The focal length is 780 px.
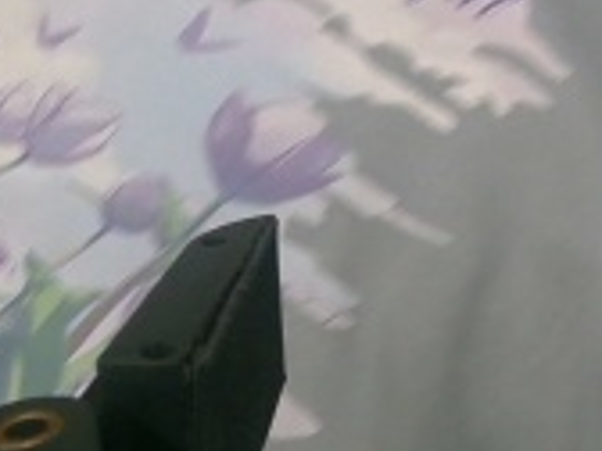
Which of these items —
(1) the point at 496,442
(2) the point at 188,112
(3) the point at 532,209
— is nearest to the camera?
(1) the point at 496,442

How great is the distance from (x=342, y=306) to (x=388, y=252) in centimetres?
1.7

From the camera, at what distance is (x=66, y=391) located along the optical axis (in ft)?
0.572

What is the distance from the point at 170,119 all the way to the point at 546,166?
96 millimetres

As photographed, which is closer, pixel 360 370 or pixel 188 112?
pixel 360 370

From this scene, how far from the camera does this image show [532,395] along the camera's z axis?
163mm

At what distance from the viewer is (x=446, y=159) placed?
190 mm

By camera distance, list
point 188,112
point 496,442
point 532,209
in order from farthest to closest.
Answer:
1. point 188,112
2. point 532,209
3. point 496,442

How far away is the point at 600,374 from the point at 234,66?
0.122 metres

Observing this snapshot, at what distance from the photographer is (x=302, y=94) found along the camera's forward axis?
20.5cm

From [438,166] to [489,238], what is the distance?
0.022m

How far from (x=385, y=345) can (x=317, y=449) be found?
0.026 m

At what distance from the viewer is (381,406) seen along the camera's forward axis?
0.540ft

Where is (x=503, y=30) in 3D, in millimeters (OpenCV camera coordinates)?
(56, -54, 210)

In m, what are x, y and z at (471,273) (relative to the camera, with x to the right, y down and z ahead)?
(0.040, 0.011, 0.177)

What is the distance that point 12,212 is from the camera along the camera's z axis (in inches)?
7.76

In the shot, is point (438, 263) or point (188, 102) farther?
point (188, 102)

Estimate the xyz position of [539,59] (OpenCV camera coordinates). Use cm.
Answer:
(6.5, -4.5, 20.4)

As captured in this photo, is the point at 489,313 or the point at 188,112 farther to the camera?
the point at 188,112

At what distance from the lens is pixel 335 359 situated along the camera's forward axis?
170 millimetres

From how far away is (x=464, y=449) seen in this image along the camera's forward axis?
15.9 centimetres

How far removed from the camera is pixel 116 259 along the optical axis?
188 millimetres

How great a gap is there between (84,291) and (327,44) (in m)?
0.089
